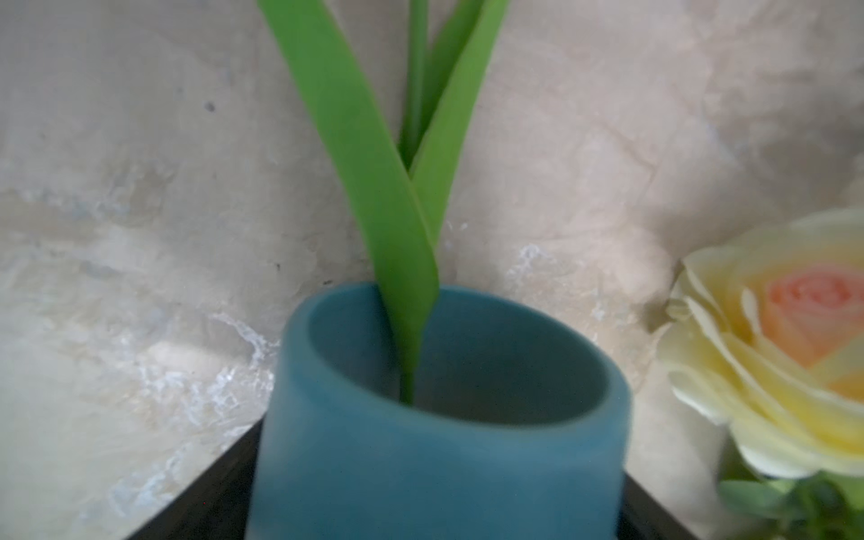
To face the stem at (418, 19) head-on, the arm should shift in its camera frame up.
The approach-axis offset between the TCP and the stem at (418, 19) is 1.3 inches.
